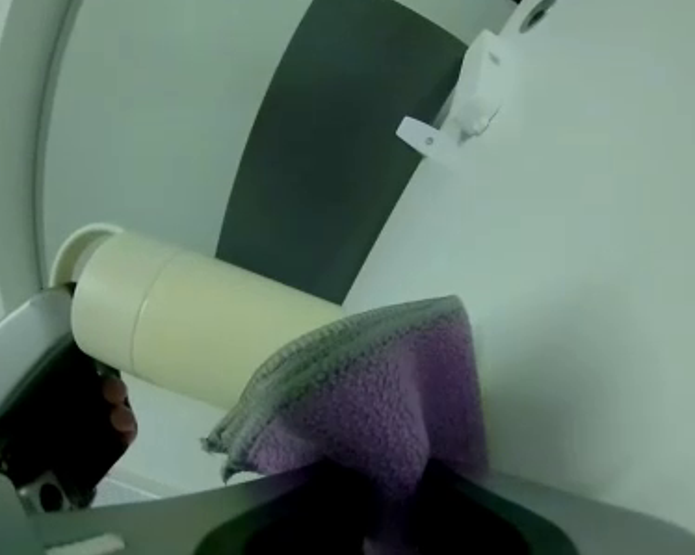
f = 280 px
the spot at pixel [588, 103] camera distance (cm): 12.4
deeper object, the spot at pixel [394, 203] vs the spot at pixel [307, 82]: spot at pixel [394, 203]
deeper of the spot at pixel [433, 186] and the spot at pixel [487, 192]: spot at pixel [433, 186]
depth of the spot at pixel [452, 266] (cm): 21.3
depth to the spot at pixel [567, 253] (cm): 10.7
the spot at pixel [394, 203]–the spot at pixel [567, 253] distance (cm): 37.7
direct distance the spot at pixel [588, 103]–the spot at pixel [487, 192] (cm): 9.6
